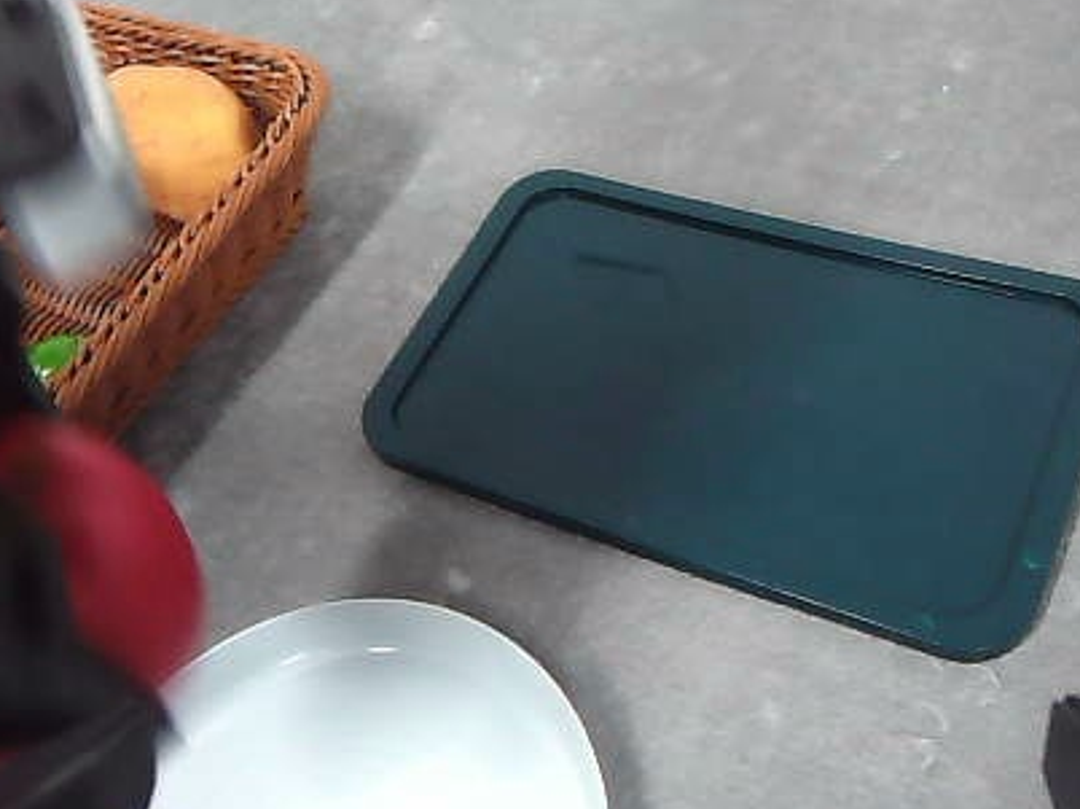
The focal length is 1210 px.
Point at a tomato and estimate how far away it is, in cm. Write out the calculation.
Position in the image: (108, 546)
Opposite edges: (42, 419), (181, 661)
Size in pixels = √((181 - 42)² + (661 - 419)²) = 279 px
Actual size ≈ 6.6 cm
Depth = focal length × actual size / size in pixels = 1210 × 6.6 / 279 = 28.6 cm
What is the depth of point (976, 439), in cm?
43.4
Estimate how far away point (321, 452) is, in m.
0.49
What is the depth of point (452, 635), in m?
0.42
